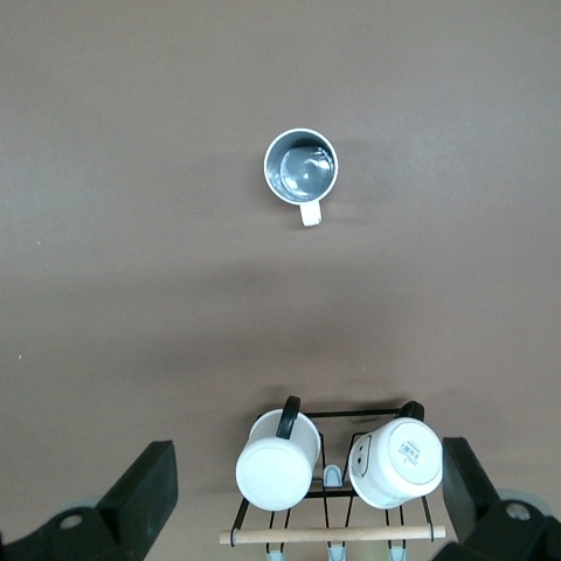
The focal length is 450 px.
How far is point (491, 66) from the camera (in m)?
0.562
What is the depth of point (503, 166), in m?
0.585
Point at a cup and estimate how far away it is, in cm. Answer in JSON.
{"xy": [302, 166], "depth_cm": 58.6}
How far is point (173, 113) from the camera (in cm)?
58.3
